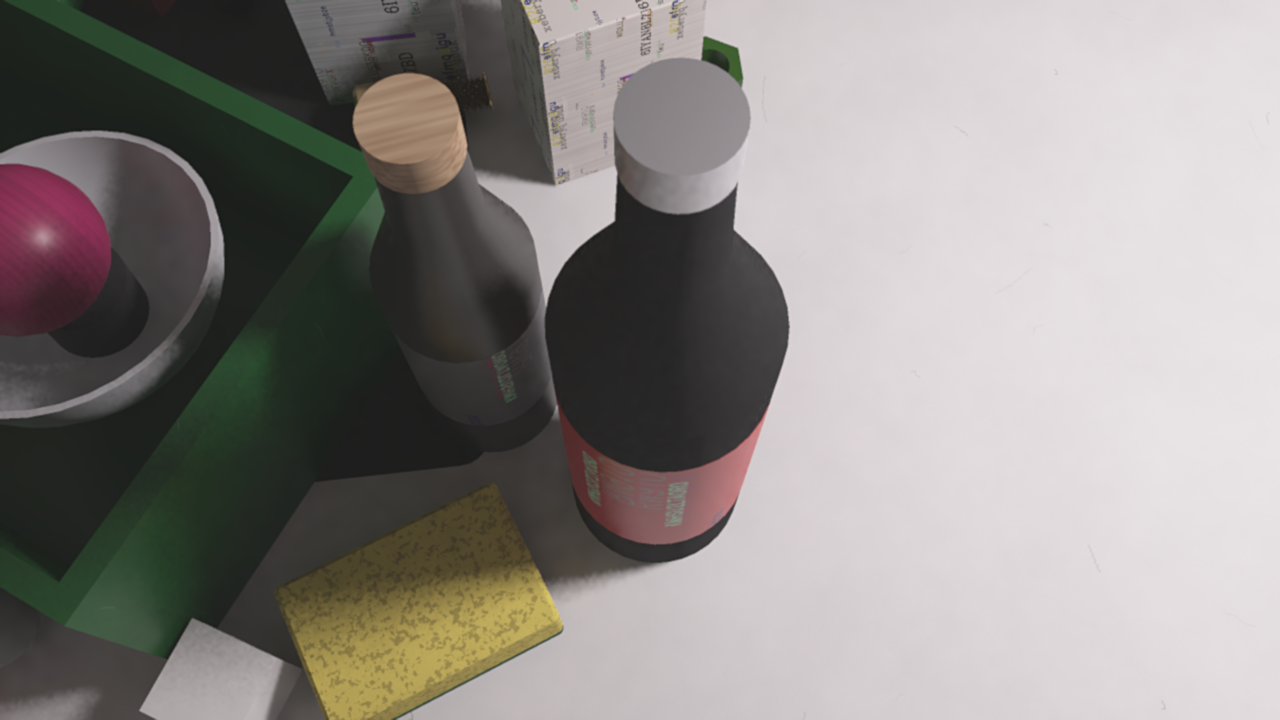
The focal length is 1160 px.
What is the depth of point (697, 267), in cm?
29.2
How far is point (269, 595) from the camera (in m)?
0.51
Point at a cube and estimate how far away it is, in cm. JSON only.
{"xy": [220, 680], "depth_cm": 46.3}
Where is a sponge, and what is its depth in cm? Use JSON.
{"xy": [418, 610], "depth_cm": 47.3}
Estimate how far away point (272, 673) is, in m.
0.47
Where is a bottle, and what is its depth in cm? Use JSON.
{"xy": [454, 270], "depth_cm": 38.3}
